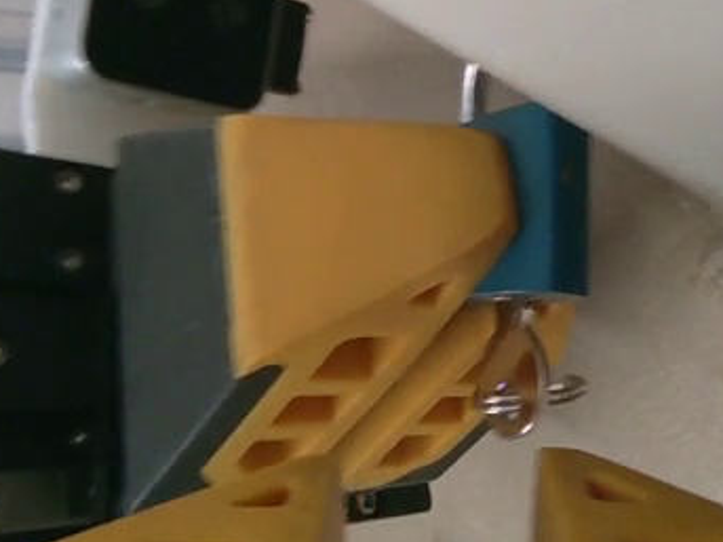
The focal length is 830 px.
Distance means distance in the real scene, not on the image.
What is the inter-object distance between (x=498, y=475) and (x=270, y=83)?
0.111 m

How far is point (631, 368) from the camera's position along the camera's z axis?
0.547 ft

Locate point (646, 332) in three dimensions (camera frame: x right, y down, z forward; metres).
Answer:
(0.057, 0.012, 0.162)

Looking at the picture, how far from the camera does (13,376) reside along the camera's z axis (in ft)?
0.443

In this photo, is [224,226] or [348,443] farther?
[348,443]

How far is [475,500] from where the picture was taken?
0.220 m

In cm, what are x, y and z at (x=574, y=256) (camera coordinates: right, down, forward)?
(2.7, -0.2, 10.3)

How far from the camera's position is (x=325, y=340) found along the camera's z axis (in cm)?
10.2

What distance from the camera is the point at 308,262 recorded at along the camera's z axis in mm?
99

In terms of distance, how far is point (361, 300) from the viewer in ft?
0.324

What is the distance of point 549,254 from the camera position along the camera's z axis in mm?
101

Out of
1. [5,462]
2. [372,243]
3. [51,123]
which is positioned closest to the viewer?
[372,243]

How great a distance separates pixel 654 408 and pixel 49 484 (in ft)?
0.357

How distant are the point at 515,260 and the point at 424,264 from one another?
0.045 ft

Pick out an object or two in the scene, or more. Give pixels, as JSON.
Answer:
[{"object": "small silvery ring", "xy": [515, 397]}]

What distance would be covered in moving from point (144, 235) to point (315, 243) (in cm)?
3.7

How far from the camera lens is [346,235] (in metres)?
0.100

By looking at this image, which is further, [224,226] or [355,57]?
[355,57]
